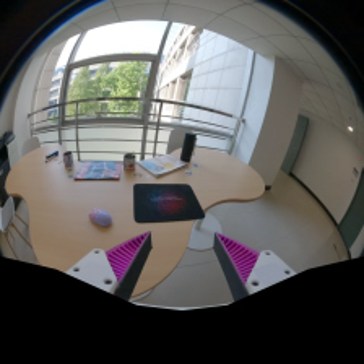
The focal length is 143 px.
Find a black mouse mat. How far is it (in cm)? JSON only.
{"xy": [168, 202], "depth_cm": 62.9}
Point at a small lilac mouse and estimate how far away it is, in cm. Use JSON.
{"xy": [101, 216], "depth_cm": 43.5}
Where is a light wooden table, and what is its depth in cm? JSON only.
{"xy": [65, 208], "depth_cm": 43.9}
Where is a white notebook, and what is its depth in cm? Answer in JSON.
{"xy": [163, 164], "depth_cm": 90.5}
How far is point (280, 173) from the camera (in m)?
3.75
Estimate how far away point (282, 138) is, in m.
1.97
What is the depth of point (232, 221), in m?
1.65
